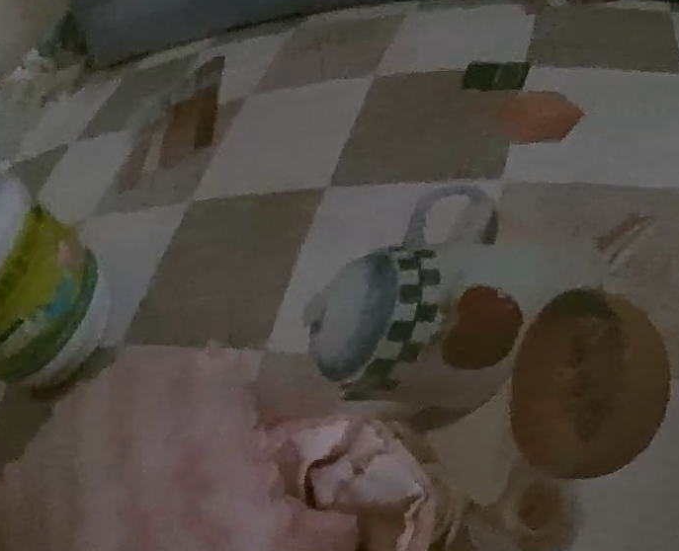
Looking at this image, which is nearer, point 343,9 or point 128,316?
point 128,316

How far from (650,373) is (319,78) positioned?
19.6cm

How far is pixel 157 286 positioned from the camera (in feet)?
0.719

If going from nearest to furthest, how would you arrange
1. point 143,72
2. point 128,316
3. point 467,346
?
1. point 467,346
2. point 128,316
3. point 143,72

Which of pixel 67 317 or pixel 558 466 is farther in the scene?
pixel 67 317

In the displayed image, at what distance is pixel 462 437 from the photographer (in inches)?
5.60

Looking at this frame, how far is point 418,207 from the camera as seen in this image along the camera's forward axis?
0.641 ft

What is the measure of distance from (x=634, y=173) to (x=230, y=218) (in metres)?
0.141

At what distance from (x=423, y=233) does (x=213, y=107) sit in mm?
152

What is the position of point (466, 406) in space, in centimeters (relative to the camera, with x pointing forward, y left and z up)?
(14.7, -3.2, -3.2)

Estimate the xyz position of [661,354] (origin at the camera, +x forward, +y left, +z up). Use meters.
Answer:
(0.137, -0.080, -0.016)

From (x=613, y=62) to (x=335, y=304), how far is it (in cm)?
14.8

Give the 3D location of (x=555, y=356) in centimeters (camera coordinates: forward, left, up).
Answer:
(14.7, -5.5, -1.9)

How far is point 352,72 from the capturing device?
26.4cm

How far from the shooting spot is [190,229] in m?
0.232

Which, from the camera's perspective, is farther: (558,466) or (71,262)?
(71,262)

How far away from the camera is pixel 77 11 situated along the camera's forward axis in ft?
1.209

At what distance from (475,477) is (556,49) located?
18.3 cm

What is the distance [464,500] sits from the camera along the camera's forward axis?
0.434ft

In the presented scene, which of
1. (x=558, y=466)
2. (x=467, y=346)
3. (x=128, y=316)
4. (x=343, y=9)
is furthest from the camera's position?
(x=343, y=9)

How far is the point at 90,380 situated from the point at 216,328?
0.046 m

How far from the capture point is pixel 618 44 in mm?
224

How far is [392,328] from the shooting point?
0.170m
